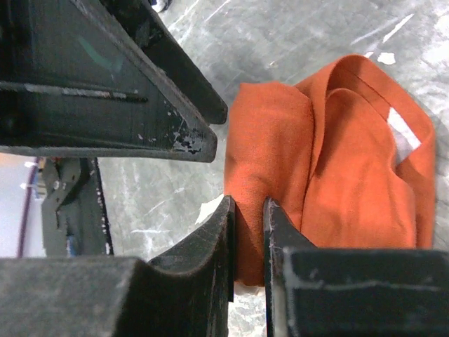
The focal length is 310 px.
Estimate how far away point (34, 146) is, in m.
0.109
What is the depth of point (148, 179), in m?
0.255
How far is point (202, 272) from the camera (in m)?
0.059
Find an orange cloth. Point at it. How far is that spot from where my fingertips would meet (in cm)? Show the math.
Where the fingertips would meet: at (256, 205), depth ≈ 14.9 cm
Orange cloth: at (311, 157), depth ≈ 15.2 cm
Forward = object depth − fingertip depth = 15.2 − 14.9 = 0.3 cm
Right of the fingertips ≈ 2.7 cm
Down from the fingertips ≈ -2.3 cm
Straight-line distance = √(forward² + right² + down²) = √(0.3² + 2.7² + (-2.3)²) = 3.6 cm
